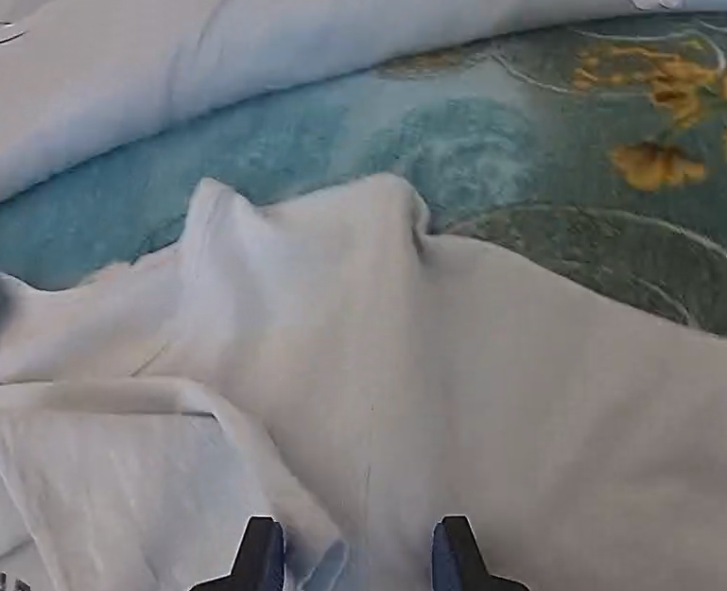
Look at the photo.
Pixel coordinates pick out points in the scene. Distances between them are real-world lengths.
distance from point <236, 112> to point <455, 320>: 19.2 centimeters
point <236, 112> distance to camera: 29.1 centimeters
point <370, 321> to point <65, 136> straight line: 27.0 centimeters
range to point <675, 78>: 19.6 centimeters
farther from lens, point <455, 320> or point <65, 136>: point <65, 136>
